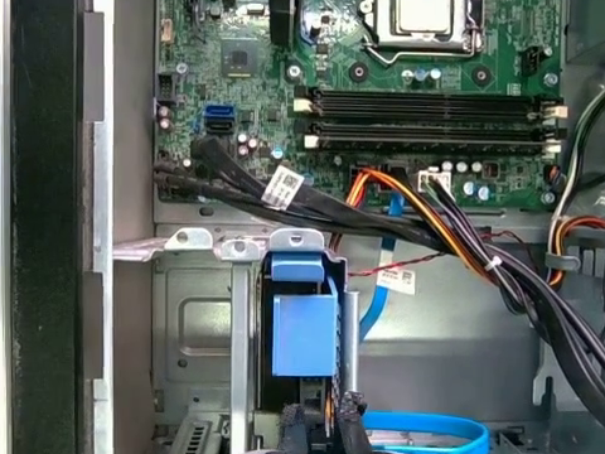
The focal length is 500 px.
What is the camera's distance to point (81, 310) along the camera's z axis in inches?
5.60

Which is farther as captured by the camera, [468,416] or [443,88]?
[468,416]

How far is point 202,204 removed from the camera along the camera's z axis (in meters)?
0.304

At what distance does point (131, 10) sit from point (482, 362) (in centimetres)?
29.4

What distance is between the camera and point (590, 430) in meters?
0.282

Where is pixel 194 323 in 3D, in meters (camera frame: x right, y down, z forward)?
(-0.067, 0.060, 0.310)

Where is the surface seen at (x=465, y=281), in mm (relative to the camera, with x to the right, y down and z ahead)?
(106, 36, 327)

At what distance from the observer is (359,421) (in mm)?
141

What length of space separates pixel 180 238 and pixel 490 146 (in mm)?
208

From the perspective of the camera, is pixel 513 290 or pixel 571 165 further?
pixel 571 165

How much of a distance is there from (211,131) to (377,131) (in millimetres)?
97

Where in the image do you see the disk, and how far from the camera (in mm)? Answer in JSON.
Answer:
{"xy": [304, 325], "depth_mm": 160}

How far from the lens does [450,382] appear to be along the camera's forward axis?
1.070 ft

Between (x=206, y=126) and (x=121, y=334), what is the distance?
0.127 metres

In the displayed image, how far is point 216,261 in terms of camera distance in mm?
310

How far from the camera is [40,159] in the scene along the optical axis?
0.451 feet

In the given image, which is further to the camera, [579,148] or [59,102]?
[579,148]

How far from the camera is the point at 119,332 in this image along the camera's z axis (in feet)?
0.768

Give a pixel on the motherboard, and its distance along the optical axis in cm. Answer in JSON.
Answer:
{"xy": [391, 75], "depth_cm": 30.2}
